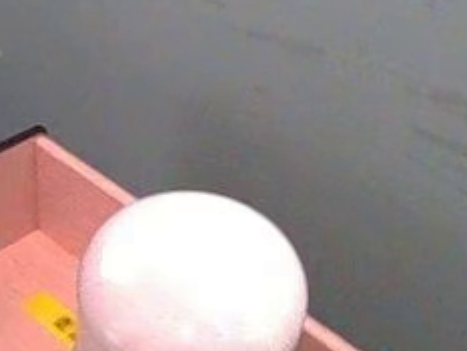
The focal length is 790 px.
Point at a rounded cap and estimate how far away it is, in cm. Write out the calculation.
Pixel: (195, 285)
Endpoints: (82, 318), (302, 324)
Size in the image = sqrt((302 - 82)^2 + (324 - 318)^2) = 220 px
Physical size: about 3.1 cm
Depth = focal length * physical size / size in the image = 790 * 3.1 / 220 = 11.1 cm
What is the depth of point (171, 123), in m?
0.426
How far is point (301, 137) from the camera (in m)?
0.366
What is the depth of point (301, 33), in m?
0.340
